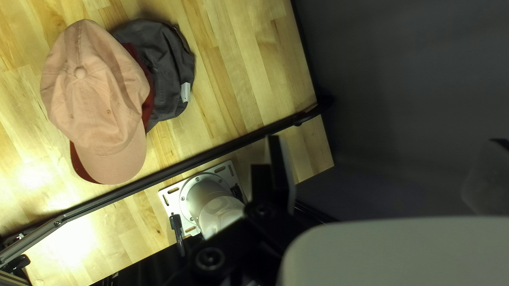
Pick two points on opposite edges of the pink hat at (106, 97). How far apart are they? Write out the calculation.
Real size ≈ 16.6 cm
Opposite edges: (60, 130), (143, 71)
Apparent size = √((143 - 60)² + (130 - 71)²) = 102 px
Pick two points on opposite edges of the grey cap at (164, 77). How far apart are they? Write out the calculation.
Real size ≈ 18.7 cm
Opposite edges: (143, 19), (178, 115)
Apparent size = √((178 - 143)² + (115 - 19)²) = 102 px
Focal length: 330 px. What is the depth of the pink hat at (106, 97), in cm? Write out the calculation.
Distance from the camera = focal length · real size / apparent size = 330 · 16.6 / 102 = 53.7 cm
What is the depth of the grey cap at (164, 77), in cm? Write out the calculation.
Distance from the camera = focal length · real size / apparent size = 330 · 18.7 / 102 = 60.5 cm
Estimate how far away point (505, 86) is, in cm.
43.0
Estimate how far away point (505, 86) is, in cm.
43.0
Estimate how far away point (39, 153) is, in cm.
63.7
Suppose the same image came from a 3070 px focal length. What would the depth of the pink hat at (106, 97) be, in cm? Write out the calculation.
Distance from the camera = focal length · real size / apparent size = 3070 · 16.6 / 102 = 499.6 cm
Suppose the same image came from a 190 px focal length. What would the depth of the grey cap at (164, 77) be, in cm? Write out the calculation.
Distance from the camera = focal length · real size / apparent size = 190 · 18.7 / 102 = 34.8 cm
